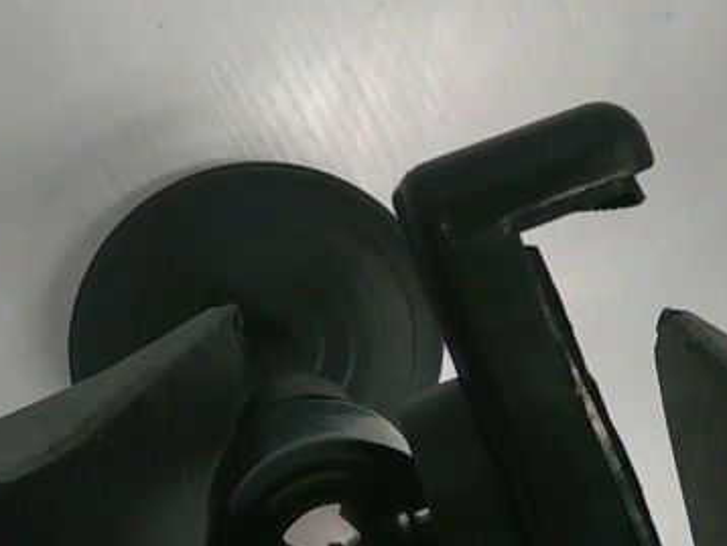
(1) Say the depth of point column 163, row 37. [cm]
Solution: 25.4
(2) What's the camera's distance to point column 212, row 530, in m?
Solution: 0.118
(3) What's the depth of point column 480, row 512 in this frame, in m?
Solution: 0.100
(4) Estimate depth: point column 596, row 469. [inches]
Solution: 3.6
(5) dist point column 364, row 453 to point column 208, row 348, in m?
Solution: 0.035
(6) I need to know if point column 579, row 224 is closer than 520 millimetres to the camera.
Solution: yes
